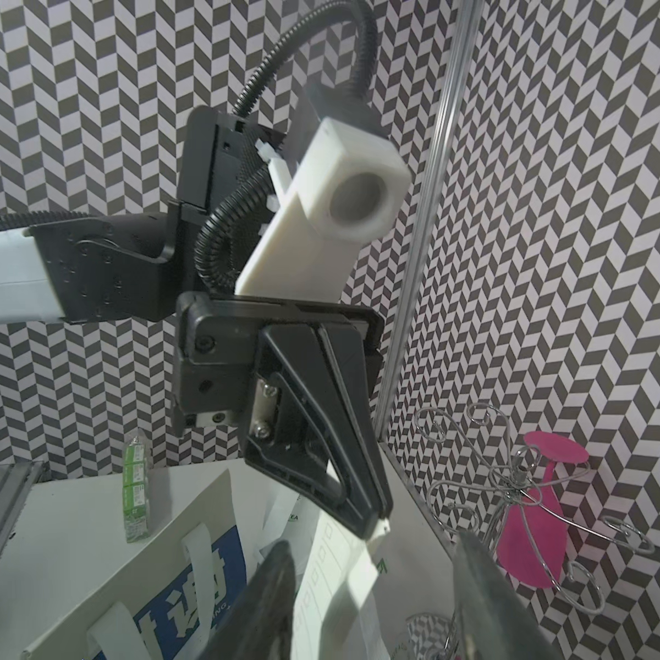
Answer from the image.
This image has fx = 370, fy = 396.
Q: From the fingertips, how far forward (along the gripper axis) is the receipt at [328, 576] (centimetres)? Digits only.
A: 3
